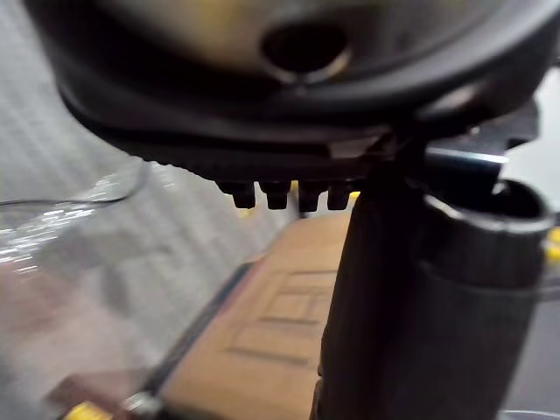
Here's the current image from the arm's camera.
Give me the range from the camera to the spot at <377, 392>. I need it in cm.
about 6.3 centimeters
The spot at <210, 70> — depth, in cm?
about 4.5 centimeters
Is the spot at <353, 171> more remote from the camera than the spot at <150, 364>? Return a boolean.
false
